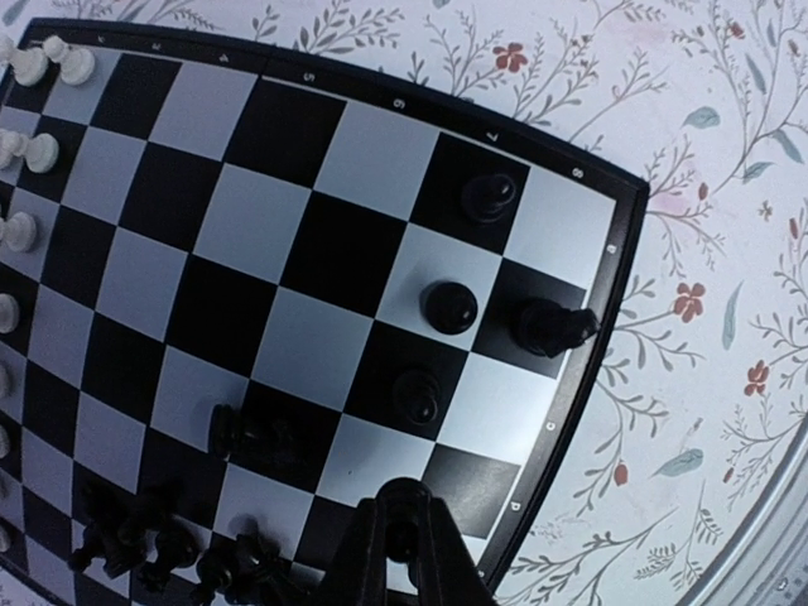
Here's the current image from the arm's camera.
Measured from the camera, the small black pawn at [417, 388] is 13 cm away.
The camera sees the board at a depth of 13 cm.
